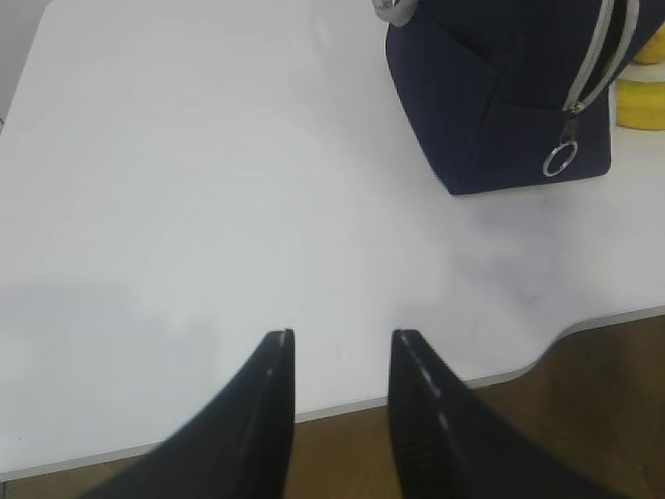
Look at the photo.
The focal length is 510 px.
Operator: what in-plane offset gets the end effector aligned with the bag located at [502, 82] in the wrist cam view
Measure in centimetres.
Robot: 10.5 centimeters right; 4.7 centimeters up.
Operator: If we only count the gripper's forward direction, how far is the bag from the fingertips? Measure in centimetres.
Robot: 24.5 centimeters.
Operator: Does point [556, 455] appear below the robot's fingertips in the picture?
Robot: Yes.
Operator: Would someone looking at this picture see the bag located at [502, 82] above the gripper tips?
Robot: Yes.
